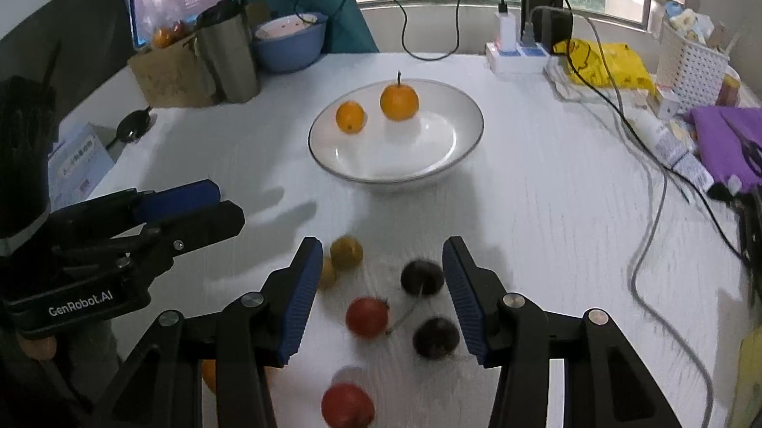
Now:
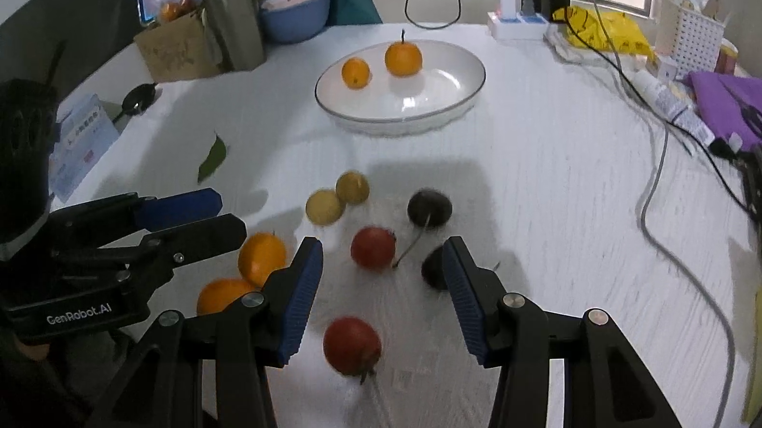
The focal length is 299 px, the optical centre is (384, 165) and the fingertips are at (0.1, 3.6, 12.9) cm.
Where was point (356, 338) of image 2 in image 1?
[351, 403]
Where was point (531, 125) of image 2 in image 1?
[528, 178]
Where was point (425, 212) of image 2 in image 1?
[418, 283]
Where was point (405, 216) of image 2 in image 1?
[398, 282]
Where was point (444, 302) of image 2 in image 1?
[434, 368]
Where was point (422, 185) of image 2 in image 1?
[416, 251]
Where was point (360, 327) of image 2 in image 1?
[355, 393]
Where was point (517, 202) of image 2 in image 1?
[511, 267]
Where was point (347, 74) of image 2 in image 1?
[341, 120]
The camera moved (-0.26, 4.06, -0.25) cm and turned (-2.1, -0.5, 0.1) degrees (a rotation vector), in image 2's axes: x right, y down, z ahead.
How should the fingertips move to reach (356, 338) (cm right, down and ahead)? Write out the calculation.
Match in image 1: (351, 403)
Lens distortion: too large to triangulate
Depth ≈ 12.6 cm
Right of the camera ≈ -1.4 cm
Down from the camera ≈ 8.3 cm
Offset = (right, down, depth) - fingertips = (-1.4, 8.3, 12.6) - (0.1, 3.6, 12.9) = (-1.5, 4.7, -0.3) cm
Between the fingers? no
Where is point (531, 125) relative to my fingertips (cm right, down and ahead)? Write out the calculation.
Match in image 1: (528, 178)
Lens distortion: too large to triangulate
Depth ≈ 25.4 cm
Right of the camera ≈ 13.8 cm
Down from the camera ≈ -3.8 cm
Offset = (right, down, depth) - fingertips = (13.8, -3.8, 25.4) - (0.1, 3.6, 12.9) = (13.7, -7.4, 12.5) cm
Between the fingers? no
